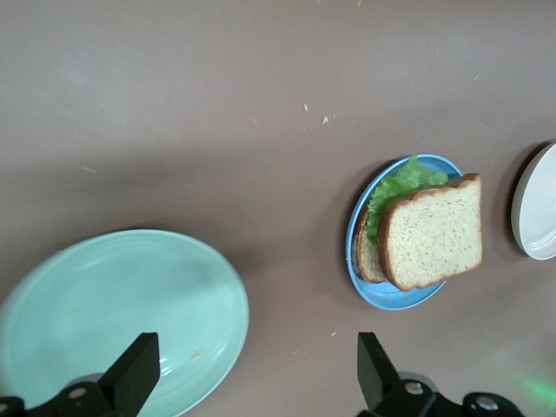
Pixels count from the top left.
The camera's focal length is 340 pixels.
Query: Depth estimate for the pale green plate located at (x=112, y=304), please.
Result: 12 in.
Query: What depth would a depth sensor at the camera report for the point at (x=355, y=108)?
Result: 14 in.
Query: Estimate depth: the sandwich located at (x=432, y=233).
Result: 15 in.
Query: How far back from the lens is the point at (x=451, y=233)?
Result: 15 in.
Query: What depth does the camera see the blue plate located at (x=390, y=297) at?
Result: 17 in.
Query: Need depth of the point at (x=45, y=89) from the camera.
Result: 10 in.
